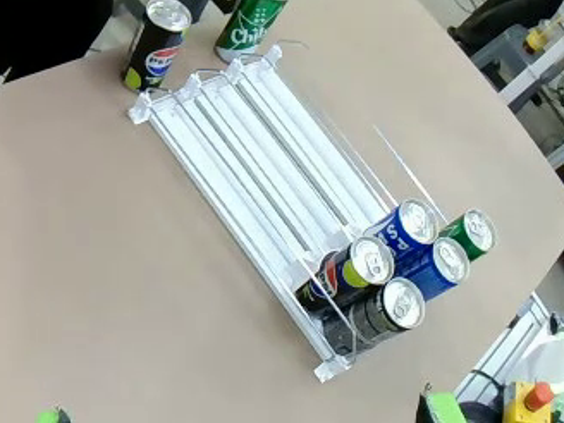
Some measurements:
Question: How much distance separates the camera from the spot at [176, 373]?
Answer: 59.0 centimetres

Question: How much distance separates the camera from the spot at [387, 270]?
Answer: 60.8 centimetres

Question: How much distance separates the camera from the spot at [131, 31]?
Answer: 197.8 centimetres

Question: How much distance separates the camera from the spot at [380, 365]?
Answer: 71.3 centimetres

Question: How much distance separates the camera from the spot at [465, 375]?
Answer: 77.2 centimetres

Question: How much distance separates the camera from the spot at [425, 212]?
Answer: 65.1 centimetres

